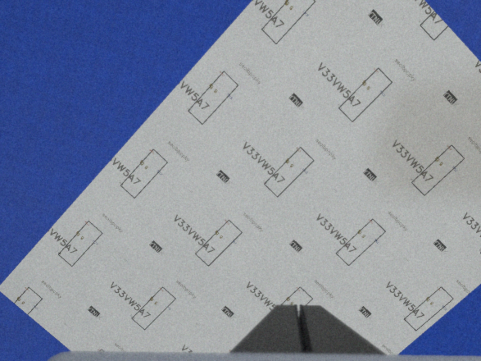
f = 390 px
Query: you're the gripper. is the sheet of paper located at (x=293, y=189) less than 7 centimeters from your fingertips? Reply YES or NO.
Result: NO.
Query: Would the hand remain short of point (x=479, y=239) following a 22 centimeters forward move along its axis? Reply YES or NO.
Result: NO.
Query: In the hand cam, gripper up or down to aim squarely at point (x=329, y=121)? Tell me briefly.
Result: Direction: up.
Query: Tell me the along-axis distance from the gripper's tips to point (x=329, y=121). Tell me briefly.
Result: Close to 11.0 centimeters.
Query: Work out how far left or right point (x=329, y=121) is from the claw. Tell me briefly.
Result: 2.5 centimeters right, roughly.
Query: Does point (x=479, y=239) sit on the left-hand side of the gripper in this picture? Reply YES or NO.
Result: NO.
